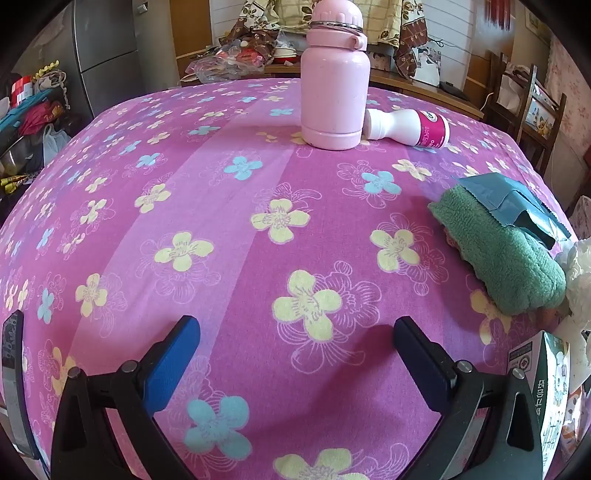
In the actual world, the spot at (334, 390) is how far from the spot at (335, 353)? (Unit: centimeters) 1.9 centimeters
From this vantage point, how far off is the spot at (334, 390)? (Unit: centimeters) 9.3 centimeters
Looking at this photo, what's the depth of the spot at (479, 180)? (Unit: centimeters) 12.3 centimeters
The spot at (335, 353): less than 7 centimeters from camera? nope
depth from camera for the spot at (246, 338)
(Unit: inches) 4.3 inches
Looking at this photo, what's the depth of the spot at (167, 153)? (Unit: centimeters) 23.3 centimeters
